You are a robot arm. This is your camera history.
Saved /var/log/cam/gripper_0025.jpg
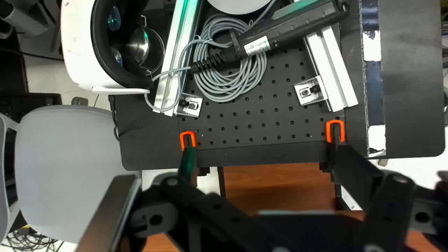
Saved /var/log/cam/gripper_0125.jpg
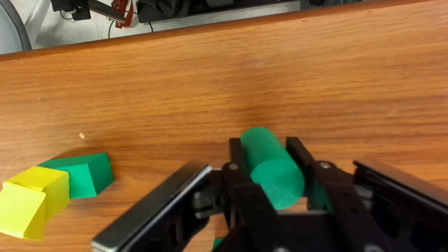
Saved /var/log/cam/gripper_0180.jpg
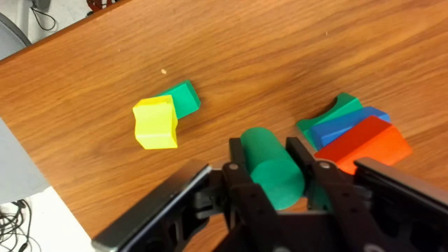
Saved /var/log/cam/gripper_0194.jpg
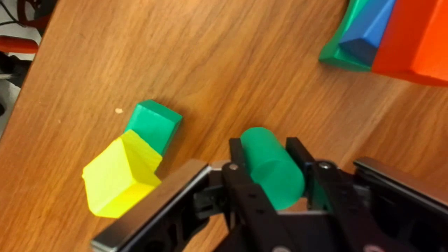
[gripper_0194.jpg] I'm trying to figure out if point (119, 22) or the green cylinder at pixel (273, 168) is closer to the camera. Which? green cylinder at pixel (273, 168)
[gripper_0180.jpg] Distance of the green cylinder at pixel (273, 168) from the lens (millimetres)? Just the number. 134
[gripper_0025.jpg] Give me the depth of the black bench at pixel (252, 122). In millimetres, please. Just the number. 496
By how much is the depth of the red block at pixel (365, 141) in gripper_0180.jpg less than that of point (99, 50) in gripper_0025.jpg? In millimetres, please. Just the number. 186
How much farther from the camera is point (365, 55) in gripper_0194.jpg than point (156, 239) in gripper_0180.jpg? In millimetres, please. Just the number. 43
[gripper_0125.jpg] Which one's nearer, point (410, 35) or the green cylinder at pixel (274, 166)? green cylinder at pixel (274, 166)
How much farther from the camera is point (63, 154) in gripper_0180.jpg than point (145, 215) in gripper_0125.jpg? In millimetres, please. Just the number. 200
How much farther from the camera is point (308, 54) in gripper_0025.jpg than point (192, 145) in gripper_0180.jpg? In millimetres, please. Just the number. 175
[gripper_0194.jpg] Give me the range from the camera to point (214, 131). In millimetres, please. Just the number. 193
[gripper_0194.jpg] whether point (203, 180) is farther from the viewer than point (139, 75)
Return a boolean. false
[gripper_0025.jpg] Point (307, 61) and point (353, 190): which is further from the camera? point (307, 61)
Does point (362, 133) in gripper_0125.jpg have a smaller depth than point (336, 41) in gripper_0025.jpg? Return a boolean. true
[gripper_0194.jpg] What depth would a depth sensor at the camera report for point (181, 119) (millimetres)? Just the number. 185
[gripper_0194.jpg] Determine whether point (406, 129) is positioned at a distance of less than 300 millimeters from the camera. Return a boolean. true
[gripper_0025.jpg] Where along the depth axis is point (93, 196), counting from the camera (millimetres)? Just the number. 943
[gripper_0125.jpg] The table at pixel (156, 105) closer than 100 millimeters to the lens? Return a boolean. false
